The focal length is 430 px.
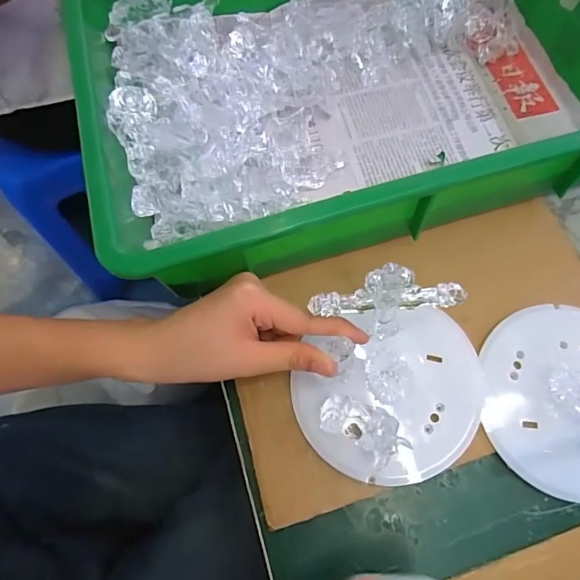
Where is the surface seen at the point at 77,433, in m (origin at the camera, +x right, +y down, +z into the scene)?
(-0.203, 0.137, 0.445)

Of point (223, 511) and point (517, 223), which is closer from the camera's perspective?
point (517, 223)

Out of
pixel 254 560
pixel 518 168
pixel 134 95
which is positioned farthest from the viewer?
pixel 254 560

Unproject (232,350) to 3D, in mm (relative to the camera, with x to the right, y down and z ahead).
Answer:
(-33, 35, 265)

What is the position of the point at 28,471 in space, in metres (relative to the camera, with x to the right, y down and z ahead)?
(-0.225, 0.157, 0.404)

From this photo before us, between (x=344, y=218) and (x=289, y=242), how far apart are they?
4.4cm

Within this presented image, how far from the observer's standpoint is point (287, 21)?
39.0 centimetres

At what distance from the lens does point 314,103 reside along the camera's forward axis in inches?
15.29

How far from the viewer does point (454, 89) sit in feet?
1.30

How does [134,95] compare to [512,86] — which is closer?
[134,95]

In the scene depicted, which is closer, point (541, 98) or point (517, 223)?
point (517, 223)

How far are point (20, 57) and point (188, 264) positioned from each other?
0.53 meters

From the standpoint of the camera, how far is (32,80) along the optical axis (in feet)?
2.02

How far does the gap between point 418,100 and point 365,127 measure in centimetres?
5.9

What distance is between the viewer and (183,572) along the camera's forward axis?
0.37 metres

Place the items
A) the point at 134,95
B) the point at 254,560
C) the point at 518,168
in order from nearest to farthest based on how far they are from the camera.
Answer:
the point at 518,168 → the point at 134,95 → the point at 254,560

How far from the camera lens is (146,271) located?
258 millimetres

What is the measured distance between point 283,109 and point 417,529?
1.135ft

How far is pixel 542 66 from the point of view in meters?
0.40

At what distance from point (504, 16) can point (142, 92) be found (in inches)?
13.58

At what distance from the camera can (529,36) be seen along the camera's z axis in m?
0.40

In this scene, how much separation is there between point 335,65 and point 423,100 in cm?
8.9

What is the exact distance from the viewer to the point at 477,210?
34.7cm
